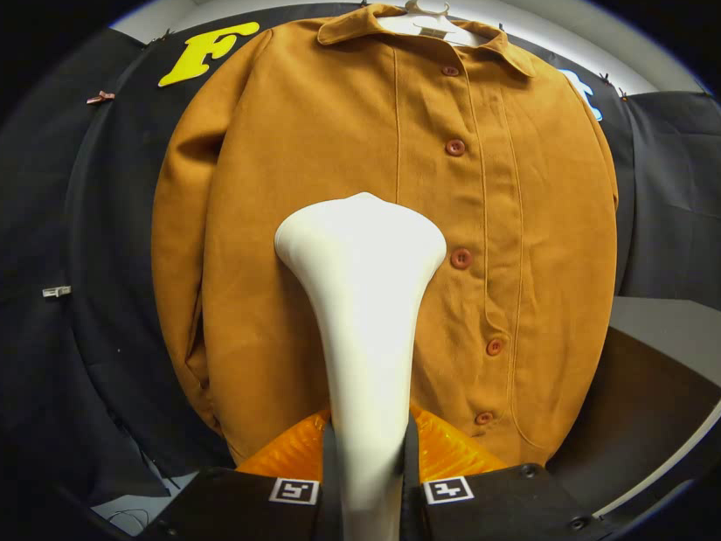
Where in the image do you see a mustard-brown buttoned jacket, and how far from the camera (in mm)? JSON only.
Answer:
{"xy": [332, 181], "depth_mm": 184}

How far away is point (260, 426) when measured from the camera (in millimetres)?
180

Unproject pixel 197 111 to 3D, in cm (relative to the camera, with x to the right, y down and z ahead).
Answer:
(-13.5, -15.2, 17.1)

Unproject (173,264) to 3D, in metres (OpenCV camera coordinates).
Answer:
(-0.142, -0.008, 0.185)

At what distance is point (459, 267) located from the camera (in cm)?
19.3

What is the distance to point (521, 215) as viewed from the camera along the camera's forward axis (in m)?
0.19

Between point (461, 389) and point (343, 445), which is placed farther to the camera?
point (461, 389)

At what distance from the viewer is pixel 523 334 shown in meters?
0.20

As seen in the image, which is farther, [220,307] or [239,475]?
[220,307]

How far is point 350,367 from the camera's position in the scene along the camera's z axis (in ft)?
0.36

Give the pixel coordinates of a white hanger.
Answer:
(424, 17)

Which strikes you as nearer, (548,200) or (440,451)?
(440,451)

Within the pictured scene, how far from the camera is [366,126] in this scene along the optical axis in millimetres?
184

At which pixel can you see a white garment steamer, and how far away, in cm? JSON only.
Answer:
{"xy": [363, 312], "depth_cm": 11.7}

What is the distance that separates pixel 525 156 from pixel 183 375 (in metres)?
0.37

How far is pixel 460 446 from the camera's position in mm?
87

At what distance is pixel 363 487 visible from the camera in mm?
92

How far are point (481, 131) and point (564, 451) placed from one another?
37.7cm

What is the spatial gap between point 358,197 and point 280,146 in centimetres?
7.1

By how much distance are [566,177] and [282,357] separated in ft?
0.93
